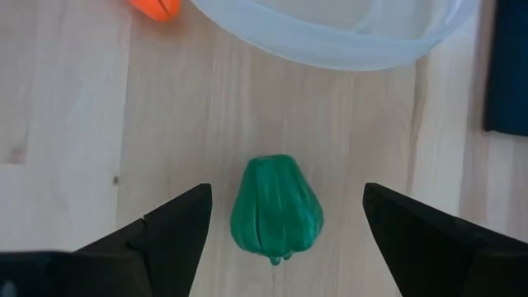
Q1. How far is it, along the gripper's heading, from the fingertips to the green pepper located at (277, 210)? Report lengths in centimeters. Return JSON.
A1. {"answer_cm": 2.2}

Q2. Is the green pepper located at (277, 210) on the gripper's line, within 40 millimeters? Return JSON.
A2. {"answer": true}

